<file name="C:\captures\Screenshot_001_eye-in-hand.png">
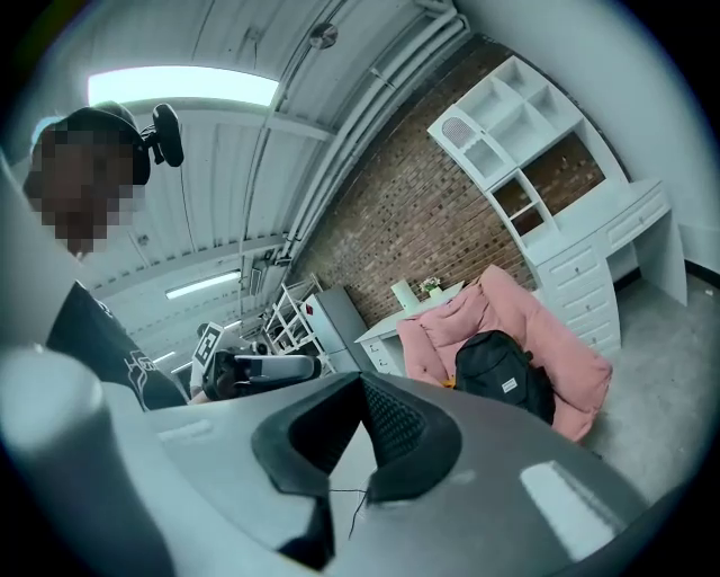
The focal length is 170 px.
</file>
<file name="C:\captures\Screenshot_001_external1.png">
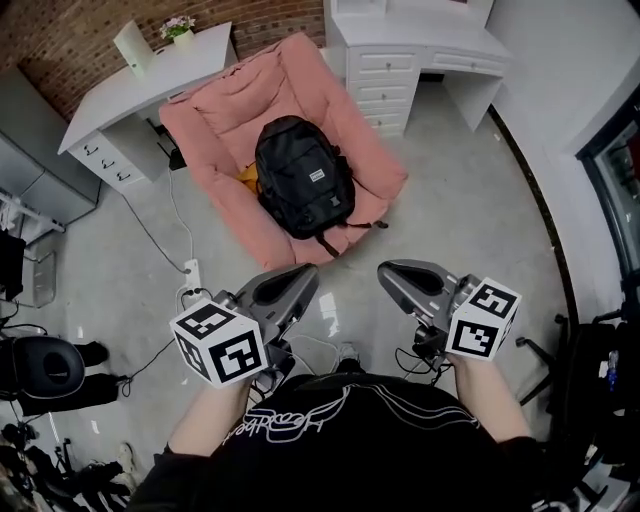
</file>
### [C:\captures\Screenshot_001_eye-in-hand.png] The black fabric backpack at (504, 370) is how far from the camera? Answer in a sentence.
Its depth is about 0.44 metres.

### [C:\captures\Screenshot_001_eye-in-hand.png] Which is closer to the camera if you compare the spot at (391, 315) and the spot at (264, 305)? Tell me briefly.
The spot at (391, 315).

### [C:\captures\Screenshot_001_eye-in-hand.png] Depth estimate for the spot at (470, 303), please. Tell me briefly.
About 0.75 metres from the camera.

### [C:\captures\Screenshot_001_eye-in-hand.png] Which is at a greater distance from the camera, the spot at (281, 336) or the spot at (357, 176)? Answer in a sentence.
The spot at (281, 336) is more distant.

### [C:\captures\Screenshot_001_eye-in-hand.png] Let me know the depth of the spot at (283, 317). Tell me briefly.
About 3.33 metres.

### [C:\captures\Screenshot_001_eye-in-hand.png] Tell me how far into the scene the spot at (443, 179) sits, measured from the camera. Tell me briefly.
Maybe 1.32 metres.

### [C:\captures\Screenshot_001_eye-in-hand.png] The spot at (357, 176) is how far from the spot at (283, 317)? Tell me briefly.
Looks like 2.88 metres.

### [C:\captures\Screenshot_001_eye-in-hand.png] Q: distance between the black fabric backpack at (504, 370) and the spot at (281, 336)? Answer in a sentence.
They're about 3.98 metres apart.

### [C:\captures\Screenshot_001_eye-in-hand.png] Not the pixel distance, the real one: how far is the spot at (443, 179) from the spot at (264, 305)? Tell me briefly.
Roughly 5.04 metres in a straight line.

